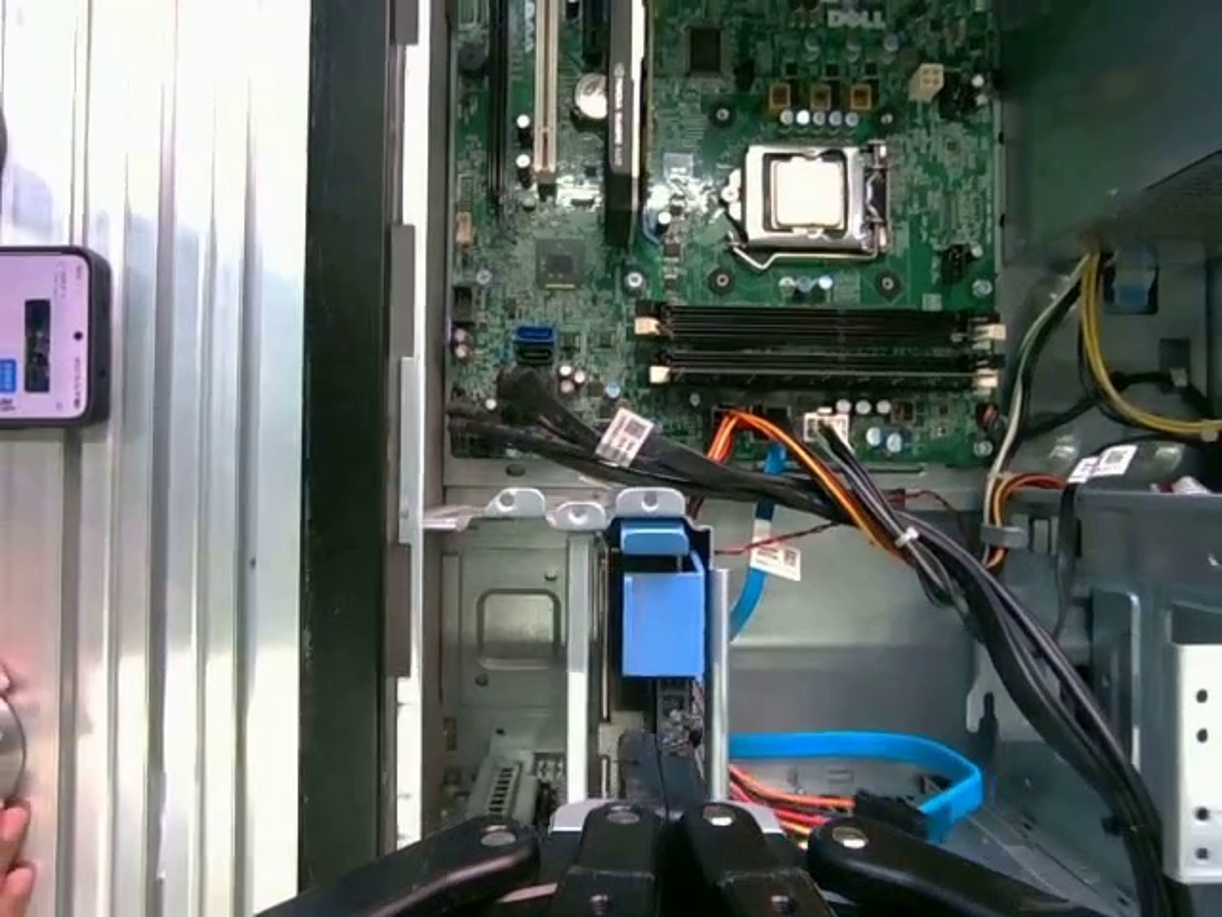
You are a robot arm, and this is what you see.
If a torch held at the camera lights two identical objects, which ends up lit more weakly, the phone at (52, 287) or the blue bracket at (663, 602)?
A: the phone B: the blue bracket
A
If the blue bracket at (663, 602) started tipping sideways toward the phone at (52, 287), which side of the blue bracket at (663, 602), right or left as the camera sees it, would need a brace?
A: left B: right
A
To crop the blue bracket at (663, 602) out of this picture while leaving the phone at (52, 287) in, which edge, right or left, should the crop come from?
A: right B: left
A
Would it be correct to say the phone at (52, 287) sits farther from the lens than the blue bracket at (663, 602)?
A: yes B: no
A
